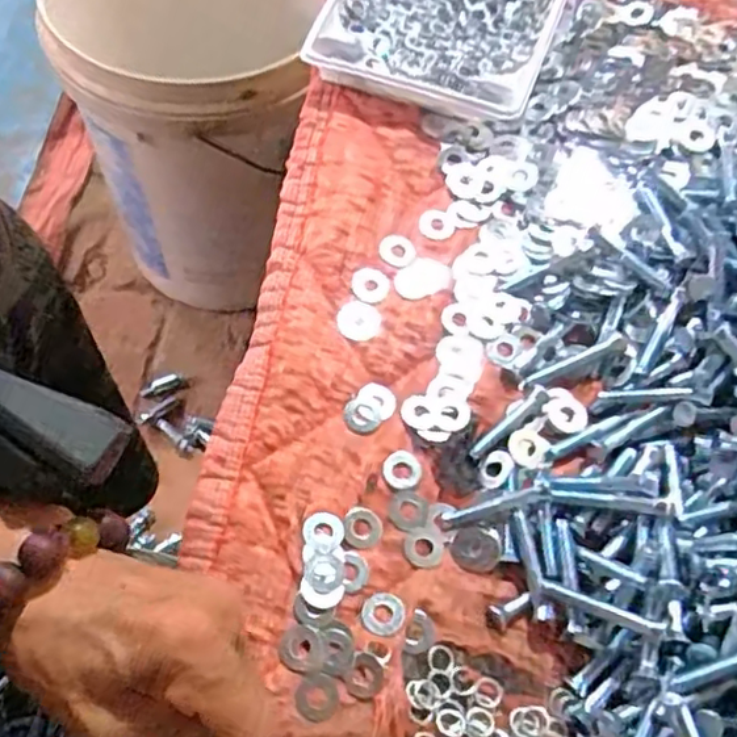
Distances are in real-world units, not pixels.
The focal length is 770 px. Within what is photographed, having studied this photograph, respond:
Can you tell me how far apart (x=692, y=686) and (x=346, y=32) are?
44.4 cm

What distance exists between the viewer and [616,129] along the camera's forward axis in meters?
0.52

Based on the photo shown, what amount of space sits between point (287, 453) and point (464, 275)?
0.521 ft

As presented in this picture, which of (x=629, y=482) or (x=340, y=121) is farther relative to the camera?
(x=340, y=121)

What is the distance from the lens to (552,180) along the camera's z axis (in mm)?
514

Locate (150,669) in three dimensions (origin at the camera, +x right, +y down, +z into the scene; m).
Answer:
(-0.080, 0.110, 0.266)

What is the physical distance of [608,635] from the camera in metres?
0.38

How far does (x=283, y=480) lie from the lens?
0.41 m

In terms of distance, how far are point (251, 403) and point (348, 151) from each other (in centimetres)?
18.8

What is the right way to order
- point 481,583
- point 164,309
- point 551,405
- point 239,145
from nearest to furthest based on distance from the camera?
point 481,583 → point 551,405 → point 239,145 → point 164,309

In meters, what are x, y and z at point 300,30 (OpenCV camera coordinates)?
(-0.076, -0.341, 0.823)

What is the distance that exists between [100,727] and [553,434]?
11.31 inches

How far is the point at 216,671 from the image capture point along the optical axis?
0.876ft

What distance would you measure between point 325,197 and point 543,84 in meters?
0.17

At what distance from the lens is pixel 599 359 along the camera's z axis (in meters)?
0.46

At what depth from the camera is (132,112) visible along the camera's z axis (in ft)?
2.25

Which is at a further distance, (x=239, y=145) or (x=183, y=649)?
(x=239, y=145)

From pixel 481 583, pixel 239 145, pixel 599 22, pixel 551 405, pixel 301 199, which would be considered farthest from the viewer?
pixel 239 145

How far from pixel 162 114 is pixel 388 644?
513mm

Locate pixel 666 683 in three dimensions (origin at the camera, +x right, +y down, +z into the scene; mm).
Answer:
(133, 144, 354)

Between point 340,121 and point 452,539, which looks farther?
point 340,121

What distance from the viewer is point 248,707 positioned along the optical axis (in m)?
0.27

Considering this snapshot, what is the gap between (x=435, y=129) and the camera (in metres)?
0.54
